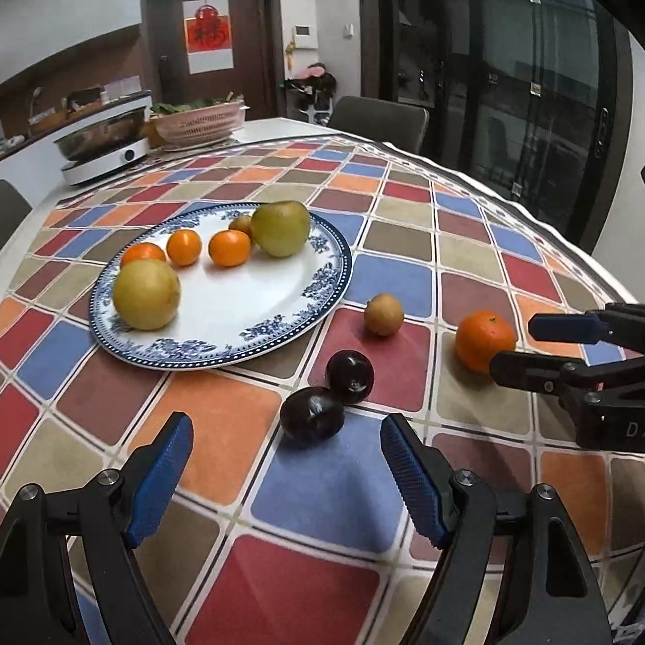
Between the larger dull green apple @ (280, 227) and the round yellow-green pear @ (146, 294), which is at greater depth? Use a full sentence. Of the larger dull green apple @ (280, 227) and the round yellow-green pear @ (146, 294), the one farther from the camera is the larger dull green apple.
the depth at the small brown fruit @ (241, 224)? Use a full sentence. The small brown fruit @ (241, 224) is at a depth of 253 mm.
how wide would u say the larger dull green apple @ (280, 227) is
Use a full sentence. To grasp the larger dull green apple @ (280, 227), the gripper must open about 47 mm.
